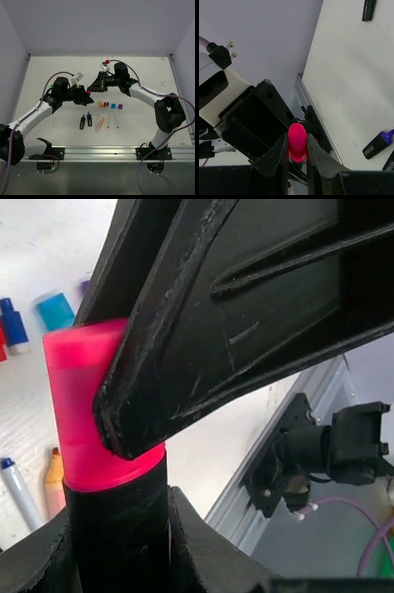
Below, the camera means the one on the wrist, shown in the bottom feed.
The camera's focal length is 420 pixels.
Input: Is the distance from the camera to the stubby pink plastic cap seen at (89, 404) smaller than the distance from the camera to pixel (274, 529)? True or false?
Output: true
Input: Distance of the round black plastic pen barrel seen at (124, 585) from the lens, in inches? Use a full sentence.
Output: The distance between the lens and the round black plastic pen barrel seen at (124, 585) is 3.8 inches.
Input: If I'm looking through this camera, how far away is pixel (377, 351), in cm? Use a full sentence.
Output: The depth of pixel (377, 351) is 76.0 centimetres.
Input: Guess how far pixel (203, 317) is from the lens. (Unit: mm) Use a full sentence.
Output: Seen from the camera, pixel (203, 317) lies at a depth of 86 millimetres.
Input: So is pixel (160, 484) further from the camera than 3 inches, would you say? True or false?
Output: true
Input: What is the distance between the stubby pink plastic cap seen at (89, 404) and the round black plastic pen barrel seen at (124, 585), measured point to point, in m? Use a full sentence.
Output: The Euclidean distance from the stubby pink plastic cap seen at (89, 404) to the round black plastic pen barrel seen at (124, 585) measures 0.047 metres.
